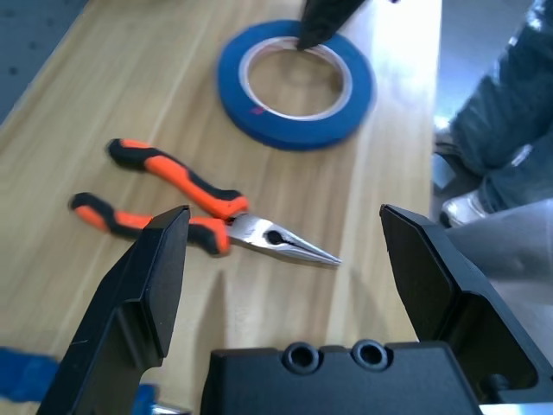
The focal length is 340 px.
The additional distance from the camera to the point at 341,91, beyond the point at 89,229, is 2.2 in.
The additional distance from the camera to the point at 144,35, beyond the point at 212,310, is 3.7 in.
The additional distance from the camera to the point at 62,105, beyond the pliers at pixel 220,206, is 1.7 in.
In camera coordinates, the point at 187,150 has a depth of 9.5 in.
